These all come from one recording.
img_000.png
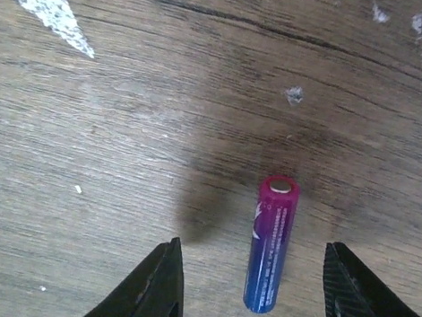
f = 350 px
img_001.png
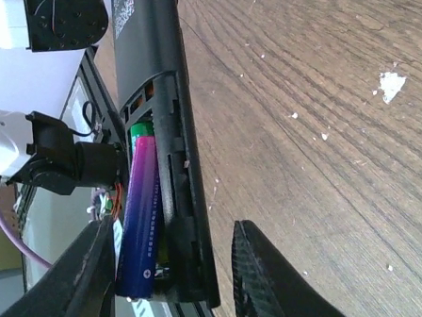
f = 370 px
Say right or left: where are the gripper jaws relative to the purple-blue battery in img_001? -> Right
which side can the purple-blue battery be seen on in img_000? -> Right
